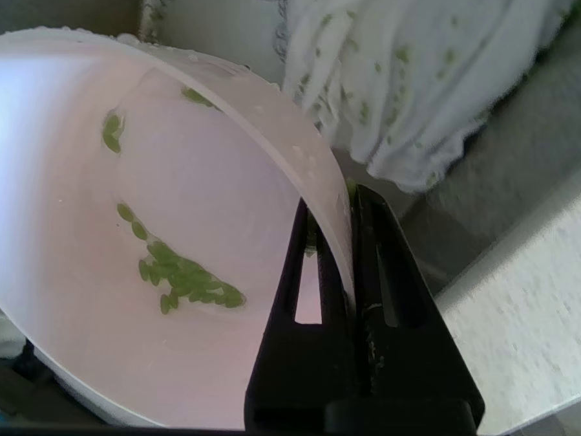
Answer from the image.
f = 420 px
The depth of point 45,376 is 52.5 cm.
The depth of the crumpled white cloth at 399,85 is 38.6 cm.
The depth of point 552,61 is 31.5 cm.
